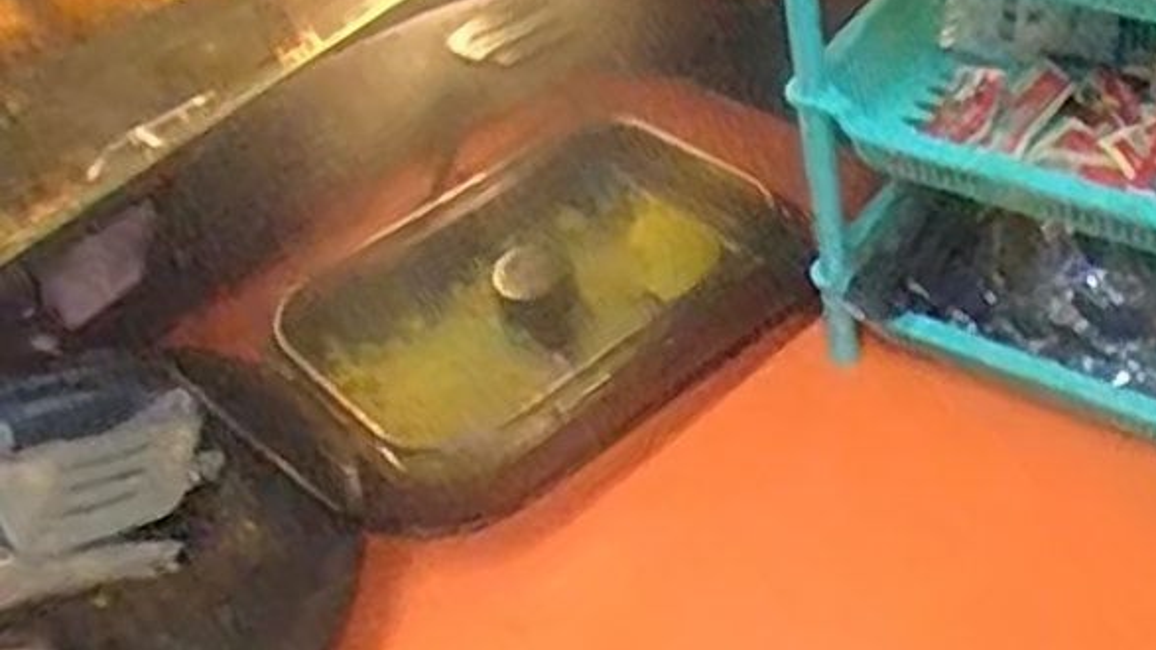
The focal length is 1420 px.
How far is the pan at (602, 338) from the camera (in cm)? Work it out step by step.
Opposite edges: (362, 501), (804, 219)
Actual size ≈ 33.3 cm
Size in pixels = √((804 - 362)² + (501 - 219)²) = 524 px
Depth = focal length × actual size / size in pixels = 1420 × 33.3 / 524 = 90.2 cm
